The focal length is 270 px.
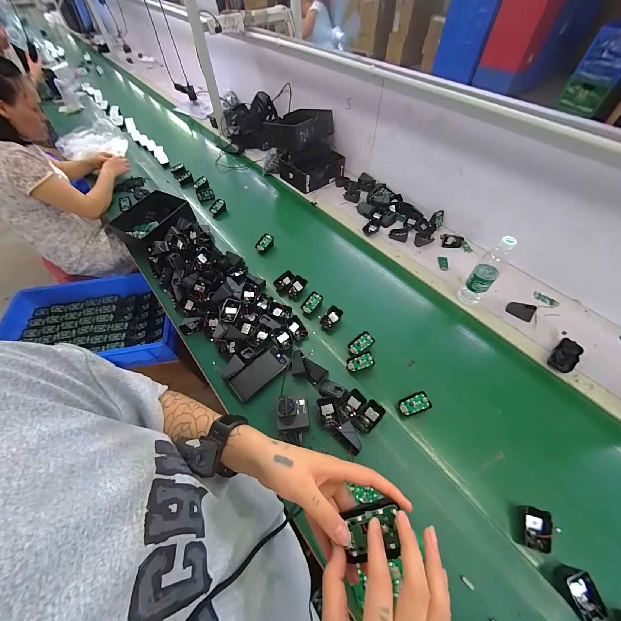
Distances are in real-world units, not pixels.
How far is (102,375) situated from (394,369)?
626 mm

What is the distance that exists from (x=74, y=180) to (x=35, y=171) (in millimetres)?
397

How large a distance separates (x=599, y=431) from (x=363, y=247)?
786 millimetres

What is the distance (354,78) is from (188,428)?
1.432 metres

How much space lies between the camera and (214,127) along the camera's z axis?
1616 mm

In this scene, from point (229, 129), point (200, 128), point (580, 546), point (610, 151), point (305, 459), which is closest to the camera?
point (305, 459)

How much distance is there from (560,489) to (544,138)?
0.926 meters

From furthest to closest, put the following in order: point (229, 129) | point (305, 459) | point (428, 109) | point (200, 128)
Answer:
point (200, 128) > point (229, 129) > point (428, 109) > point (305, 459)

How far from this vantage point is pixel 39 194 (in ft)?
3.331

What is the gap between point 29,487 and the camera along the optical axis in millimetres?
165

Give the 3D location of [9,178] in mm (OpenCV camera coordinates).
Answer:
(-1061, -464, 944)

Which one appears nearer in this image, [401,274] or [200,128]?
[401,274]

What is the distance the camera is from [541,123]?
0.772 metres

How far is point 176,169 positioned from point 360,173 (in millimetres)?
880

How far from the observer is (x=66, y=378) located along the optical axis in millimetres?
241

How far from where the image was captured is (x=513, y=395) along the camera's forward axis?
0.644 metres

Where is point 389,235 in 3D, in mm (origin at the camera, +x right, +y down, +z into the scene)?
(299, -283, 1014)

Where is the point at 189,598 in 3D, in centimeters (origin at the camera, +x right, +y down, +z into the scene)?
(-9.2, 21.8, 20.4)

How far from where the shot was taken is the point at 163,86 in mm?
1921

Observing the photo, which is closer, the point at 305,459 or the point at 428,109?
the point at 305,459

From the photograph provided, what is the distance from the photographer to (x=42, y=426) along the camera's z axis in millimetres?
194

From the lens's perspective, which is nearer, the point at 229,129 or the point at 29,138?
the point at 29,138

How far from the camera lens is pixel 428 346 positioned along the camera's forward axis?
2.405 ft
